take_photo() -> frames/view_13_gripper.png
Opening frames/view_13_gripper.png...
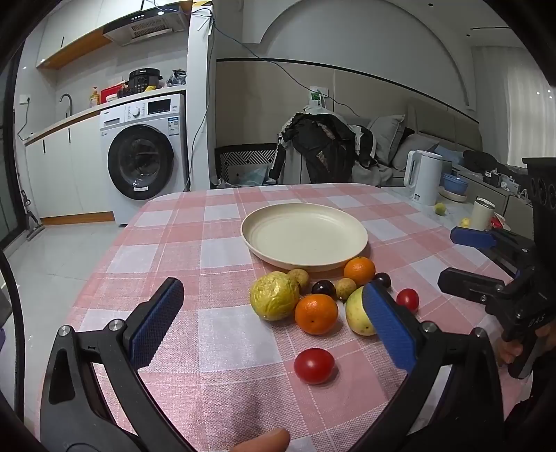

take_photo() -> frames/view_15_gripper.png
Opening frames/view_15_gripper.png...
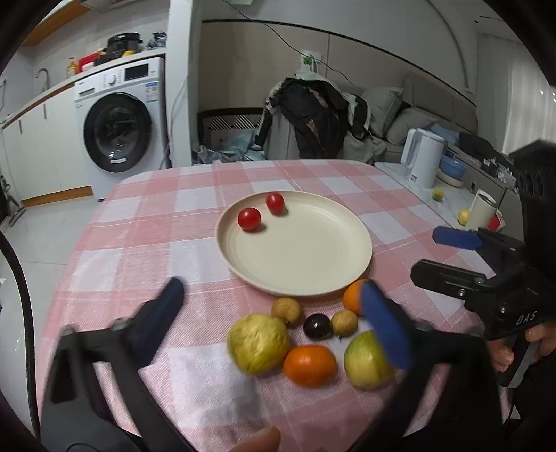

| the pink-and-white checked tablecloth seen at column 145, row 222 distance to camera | 29.0 centimetres. |
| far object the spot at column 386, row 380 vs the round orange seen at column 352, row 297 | The round orange seen at column 352, row 297. |
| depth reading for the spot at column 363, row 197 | 39.6 centimetres. |
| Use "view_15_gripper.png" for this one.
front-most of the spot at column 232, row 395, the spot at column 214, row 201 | The spot at column 232, row 395. |
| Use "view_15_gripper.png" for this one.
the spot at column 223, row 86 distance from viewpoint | 137.0 centimetres. |
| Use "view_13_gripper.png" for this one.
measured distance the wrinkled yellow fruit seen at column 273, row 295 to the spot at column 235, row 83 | 175.1 centimetres. |
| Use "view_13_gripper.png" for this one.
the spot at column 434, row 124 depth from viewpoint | 171.6 centimetres. |
